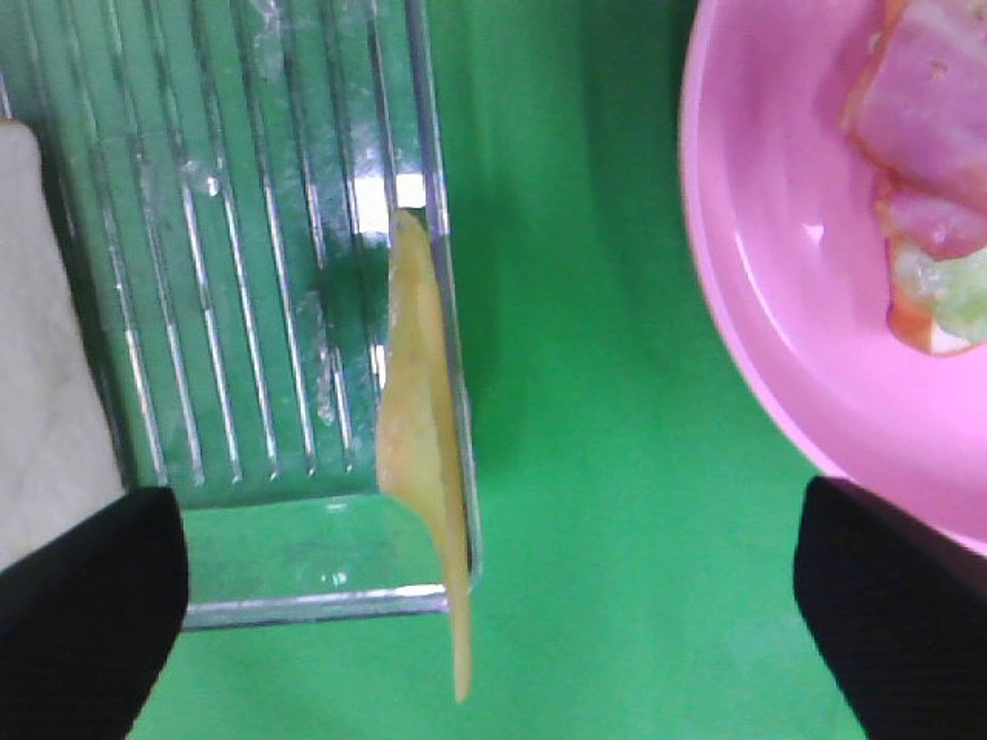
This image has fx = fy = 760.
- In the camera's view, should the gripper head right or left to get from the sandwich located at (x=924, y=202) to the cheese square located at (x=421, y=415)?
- left
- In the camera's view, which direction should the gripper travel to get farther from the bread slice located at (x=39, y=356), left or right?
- right
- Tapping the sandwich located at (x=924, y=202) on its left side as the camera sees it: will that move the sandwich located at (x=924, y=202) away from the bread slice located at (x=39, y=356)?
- yes
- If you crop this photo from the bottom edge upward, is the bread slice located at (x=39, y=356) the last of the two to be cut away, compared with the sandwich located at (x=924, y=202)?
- no
